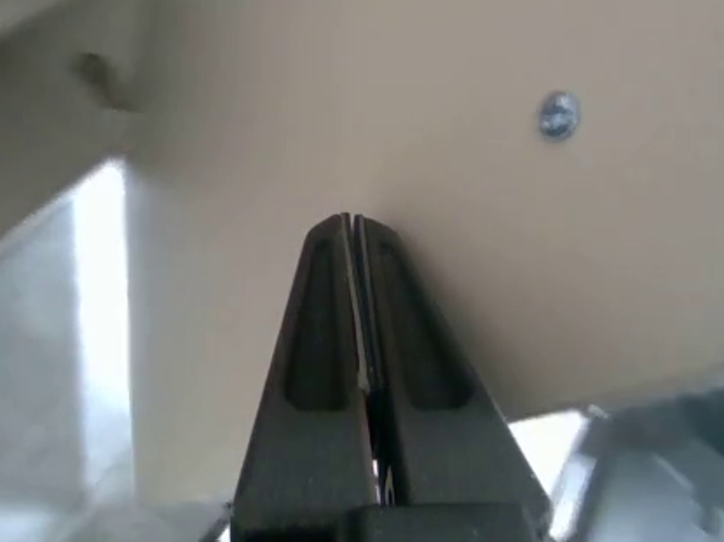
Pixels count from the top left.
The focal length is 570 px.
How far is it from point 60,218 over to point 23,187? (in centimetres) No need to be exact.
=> 14 centimetres
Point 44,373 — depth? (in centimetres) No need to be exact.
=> 61 centimetres
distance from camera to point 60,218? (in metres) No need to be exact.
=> 0.68 metres
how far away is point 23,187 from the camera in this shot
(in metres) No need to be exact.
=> 0.54 metres
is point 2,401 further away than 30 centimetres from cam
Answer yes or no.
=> Yes
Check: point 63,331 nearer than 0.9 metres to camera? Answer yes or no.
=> Yes
